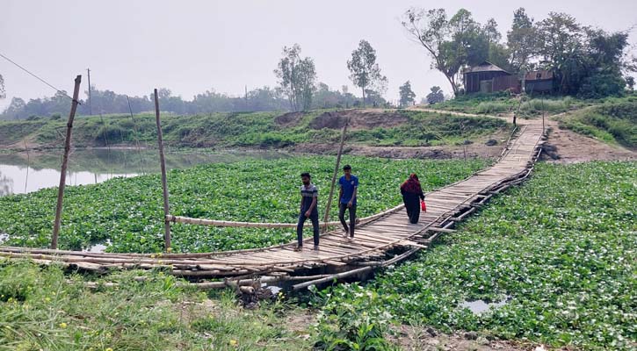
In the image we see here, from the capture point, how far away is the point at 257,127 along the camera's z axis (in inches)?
2064

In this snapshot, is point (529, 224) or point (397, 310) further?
point (529, 224)

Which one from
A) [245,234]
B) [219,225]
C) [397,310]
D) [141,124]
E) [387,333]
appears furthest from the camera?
[141,124]

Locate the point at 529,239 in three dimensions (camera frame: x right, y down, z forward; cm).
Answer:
(471, 142, 1098)

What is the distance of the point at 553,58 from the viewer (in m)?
42.3

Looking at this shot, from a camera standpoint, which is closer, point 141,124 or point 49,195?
point 49,195

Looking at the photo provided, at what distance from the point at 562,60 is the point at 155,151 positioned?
38.5 m

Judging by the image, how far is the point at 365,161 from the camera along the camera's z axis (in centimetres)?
2794

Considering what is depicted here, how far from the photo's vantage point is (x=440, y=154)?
3011cm

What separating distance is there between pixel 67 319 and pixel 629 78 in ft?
164

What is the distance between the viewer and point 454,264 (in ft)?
30.9

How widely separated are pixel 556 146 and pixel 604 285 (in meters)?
21.0

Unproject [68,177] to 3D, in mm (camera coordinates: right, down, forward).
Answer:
(-15983, 141, 31484)

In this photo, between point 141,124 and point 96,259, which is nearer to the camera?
point 96,259

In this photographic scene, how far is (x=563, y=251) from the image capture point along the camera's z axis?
9773 millimetres

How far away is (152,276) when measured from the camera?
6336 mm

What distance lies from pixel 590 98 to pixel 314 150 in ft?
72.3

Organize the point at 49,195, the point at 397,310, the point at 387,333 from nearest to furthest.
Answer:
the point at 387,333, the point at 397,310, the point at 49,195

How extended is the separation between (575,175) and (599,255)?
10578mm

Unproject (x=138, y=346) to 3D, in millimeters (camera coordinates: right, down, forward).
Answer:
(-1680, 1594, 4586)

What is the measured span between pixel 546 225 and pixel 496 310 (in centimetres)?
588

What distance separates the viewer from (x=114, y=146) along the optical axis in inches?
2144

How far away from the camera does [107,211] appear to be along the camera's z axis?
1498 centimetres
